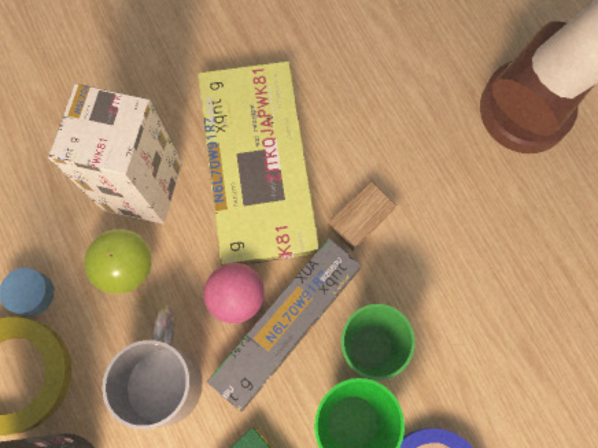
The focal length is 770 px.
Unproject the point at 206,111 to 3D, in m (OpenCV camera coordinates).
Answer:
(-0.104, -0.128, 0.879)

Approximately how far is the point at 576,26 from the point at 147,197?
1.441ft

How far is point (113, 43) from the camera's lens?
92.3cm

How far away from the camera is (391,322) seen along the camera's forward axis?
797 millimetres

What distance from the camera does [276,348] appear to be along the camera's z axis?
80.7 centimetres

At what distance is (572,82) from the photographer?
2.374ft

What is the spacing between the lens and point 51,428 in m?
0.83

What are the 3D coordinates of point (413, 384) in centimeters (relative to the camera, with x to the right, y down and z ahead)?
(12.3, 16.9, 83.4)

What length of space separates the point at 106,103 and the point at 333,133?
11.43 inches

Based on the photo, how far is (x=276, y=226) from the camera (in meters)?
0.85

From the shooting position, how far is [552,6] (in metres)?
0.93

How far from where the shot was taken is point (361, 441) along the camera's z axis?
81.8 cm
